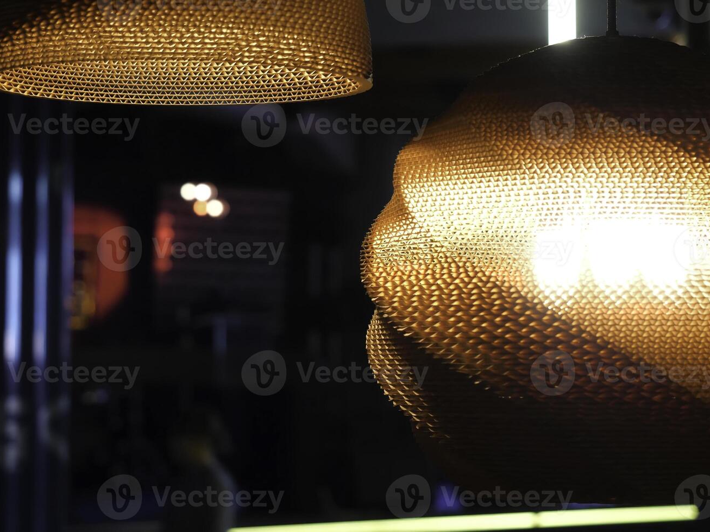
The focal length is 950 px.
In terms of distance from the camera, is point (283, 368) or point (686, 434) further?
point (283, 368)

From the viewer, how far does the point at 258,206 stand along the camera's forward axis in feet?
19.1

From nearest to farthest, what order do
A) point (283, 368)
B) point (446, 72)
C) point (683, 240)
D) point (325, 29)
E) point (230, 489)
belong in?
point (683, 240) → point (325, 29) → point (230, 489) → point (446, 72) → point (283, 368)

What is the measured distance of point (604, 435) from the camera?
63cm

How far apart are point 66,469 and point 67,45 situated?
11.3ft

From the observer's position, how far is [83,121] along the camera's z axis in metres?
4.63

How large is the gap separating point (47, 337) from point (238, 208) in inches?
83.8

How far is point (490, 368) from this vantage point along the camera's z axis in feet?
2.14

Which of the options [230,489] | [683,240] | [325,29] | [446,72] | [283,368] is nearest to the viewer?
[683,240]

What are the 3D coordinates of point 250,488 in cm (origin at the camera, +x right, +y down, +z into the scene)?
(-62, 133, 567)

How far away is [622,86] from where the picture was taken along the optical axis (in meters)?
0.65

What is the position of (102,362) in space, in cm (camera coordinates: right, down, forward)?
(-145, 55, 549)

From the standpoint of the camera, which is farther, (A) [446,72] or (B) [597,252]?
(A) [446,72]

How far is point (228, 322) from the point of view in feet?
19.4

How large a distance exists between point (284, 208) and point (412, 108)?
124 cm

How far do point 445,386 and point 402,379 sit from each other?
0.06 m

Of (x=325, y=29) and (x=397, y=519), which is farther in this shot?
(x=397, y=519)

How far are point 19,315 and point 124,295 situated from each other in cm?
186

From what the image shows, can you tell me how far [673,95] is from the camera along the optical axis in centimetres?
64

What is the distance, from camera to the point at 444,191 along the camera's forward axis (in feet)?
2.25

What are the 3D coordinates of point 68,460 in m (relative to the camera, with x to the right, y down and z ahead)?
(-1.20, 0.82, 4.02)

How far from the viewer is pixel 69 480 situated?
411cm

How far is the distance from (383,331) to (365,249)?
71 millimetres
